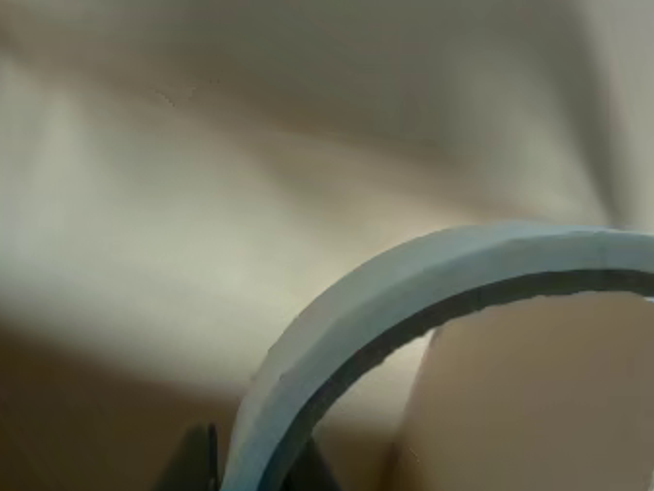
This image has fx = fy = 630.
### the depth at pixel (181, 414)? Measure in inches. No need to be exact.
Around 9 inches.

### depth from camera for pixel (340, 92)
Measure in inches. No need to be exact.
Its depth is about 9 inches.

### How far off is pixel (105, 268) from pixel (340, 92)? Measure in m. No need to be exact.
I'd say 0.10 metres.

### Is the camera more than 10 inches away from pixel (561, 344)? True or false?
False

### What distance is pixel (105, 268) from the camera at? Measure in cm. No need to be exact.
20 centimetres.

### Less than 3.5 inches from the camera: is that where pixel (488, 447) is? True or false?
False

